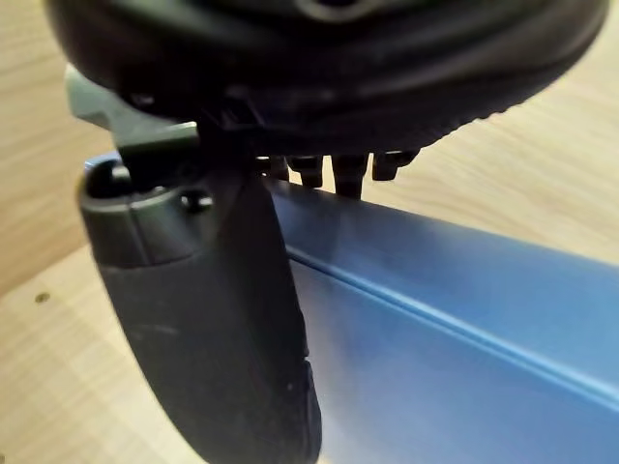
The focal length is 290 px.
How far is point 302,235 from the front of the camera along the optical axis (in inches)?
3.63

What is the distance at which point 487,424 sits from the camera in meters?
0.08

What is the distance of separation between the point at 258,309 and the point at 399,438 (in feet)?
0.31

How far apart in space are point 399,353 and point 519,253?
0.05 meters

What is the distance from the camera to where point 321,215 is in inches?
3.93

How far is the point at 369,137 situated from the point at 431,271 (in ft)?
0.14

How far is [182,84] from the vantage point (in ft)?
0.15

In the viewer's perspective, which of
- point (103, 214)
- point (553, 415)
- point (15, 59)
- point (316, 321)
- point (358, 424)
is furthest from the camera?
point (15, 59)

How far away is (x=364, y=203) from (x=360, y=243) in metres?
0.02

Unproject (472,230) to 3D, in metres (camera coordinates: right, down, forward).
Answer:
(0.051, -0.002, 0.096)

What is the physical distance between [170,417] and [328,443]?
11.0cm

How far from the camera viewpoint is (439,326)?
7.3 cm

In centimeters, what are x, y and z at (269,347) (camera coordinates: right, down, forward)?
(-1.0, 2.4, 6.3)

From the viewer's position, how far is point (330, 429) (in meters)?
0.14

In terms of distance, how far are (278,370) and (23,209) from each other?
33.2 centimetres

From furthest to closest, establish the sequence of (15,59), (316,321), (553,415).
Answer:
(15,59) → (316,321) → (553,415)

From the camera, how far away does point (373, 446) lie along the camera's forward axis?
12.8 cm

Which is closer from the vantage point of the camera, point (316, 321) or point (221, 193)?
point (221, 193)

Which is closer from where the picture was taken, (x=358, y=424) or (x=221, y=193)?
(x=221, y=193)

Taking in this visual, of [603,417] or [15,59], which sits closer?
[603,417]

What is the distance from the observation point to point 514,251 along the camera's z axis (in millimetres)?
88

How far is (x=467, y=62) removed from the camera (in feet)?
0.14

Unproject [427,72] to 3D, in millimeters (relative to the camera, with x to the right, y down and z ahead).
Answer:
(17, -25, 45)
